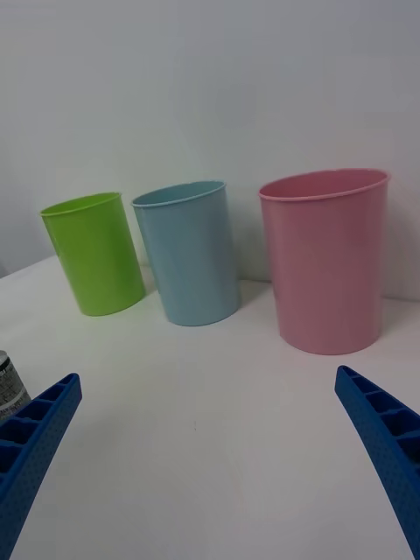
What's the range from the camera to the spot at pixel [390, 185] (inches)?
approx. 20.1 in

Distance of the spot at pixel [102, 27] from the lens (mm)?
approx. 689 mm

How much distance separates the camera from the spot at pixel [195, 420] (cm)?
approx. 41.0 cm

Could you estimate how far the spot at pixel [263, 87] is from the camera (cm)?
approx. 55.4 cm

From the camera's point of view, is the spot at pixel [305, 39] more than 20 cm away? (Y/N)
Y

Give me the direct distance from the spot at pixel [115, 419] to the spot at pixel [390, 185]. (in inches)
approx. 20.1 in

